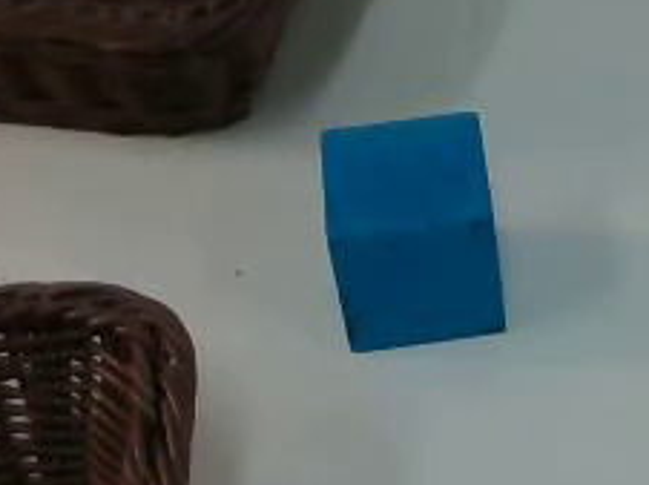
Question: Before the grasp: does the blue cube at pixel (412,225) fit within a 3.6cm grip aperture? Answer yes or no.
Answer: no

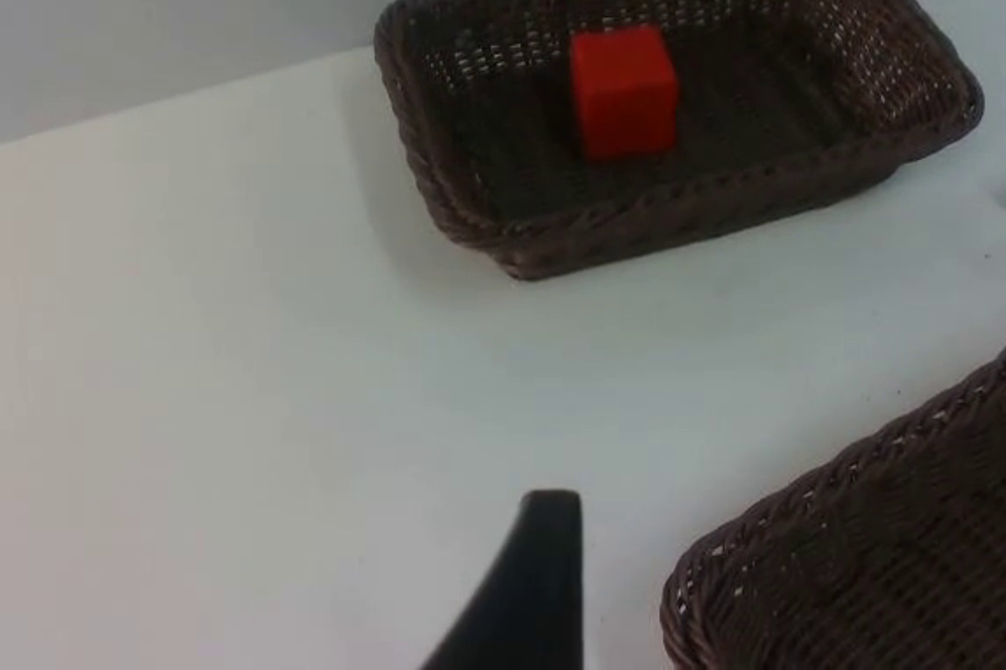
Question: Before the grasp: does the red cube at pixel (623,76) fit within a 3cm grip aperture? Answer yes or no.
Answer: no

